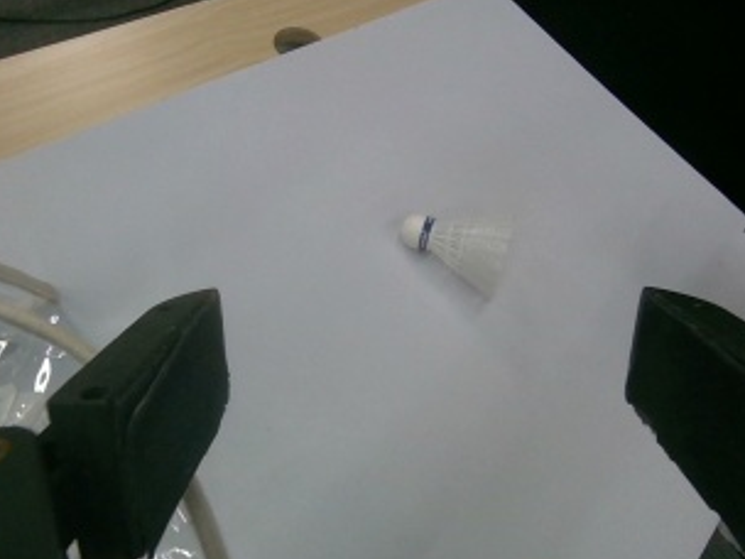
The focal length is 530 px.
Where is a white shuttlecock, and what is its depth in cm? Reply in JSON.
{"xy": [466, 243], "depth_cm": 37.3}
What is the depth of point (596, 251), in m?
0.456
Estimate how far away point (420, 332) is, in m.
0.376
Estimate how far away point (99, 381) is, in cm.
6.6
